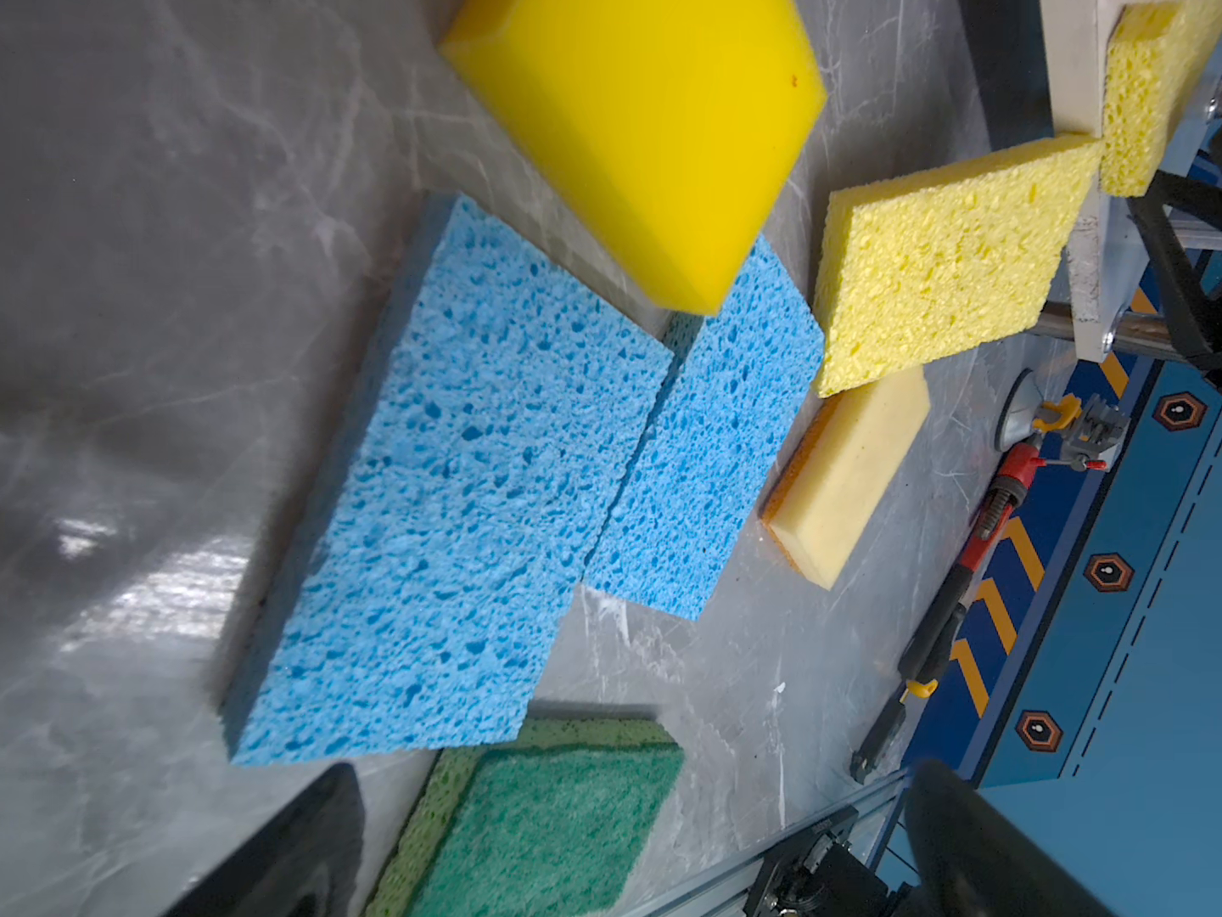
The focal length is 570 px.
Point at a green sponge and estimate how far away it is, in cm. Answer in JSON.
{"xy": [535, 812], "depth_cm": 18.8}
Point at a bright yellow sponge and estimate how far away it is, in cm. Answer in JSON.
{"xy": [1163, 42], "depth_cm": 20.0}
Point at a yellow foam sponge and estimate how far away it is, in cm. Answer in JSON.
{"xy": [648, 81], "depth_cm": 12.2}
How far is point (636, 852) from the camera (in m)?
0.25
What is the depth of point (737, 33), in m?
0.14
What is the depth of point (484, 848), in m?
0.17
